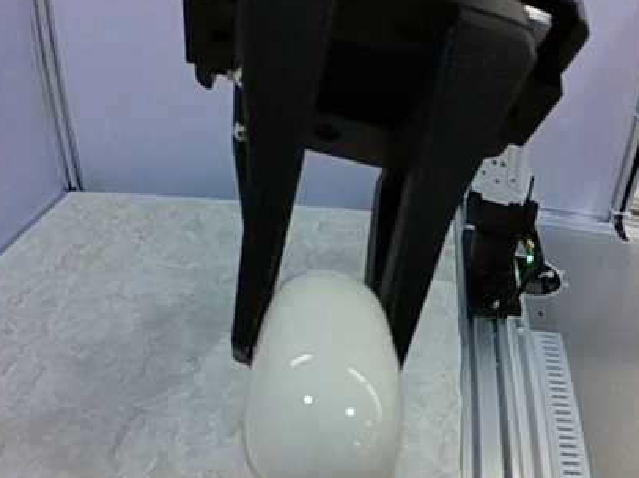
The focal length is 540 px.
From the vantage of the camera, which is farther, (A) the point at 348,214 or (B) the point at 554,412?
(A) the point at 348,214

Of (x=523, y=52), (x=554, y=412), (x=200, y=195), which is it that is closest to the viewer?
(x=523, y=52)

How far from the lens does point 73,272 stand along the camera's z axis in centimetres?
71.7

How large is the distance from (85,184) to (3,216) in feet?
0.762

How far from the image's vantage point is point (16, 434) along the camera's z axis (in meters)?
0.467

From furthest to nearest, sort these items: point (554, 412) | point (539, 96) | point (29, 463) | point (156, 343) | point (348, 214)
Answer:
point (348, 214) > point (156, 343) > point (554, 412) > point (29, 463) > point (539, 96)

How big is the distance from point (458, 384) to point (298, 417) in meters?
0.510

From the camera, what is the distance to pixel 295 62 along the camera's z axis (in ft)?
0.333

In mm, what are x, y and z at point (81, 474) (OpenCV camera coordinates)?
(-225, 216, 433)

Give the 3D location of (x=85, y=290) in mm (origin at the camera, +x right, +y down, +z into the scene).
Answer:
(-319, 65, 682)

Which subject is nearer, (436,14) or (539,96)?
(436,14)

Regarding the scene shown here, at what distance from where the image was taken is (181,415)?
1.641 ft

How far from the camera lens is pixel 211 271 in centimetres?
72.0

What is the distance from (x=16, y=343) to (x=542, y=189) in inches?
32.69

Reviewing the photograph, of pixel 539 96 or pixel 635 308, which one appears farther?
pixel 635 308

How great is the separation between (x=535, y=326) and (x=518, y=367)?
0.081 meters

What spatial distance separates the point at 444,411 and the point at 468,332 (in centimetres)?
13.0

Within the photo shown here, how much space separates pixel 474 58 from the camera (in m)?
0.104

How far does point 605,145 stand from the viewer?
0.787m

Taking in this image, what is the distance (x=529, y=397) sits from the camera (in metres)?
0.515

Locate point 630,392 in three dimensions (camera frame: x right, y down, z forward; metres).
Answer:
(0.349, 0.166, 0.513)

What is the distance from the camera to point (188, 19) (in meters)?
0.131

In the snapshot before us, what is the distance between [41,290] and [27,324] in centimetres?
7.6
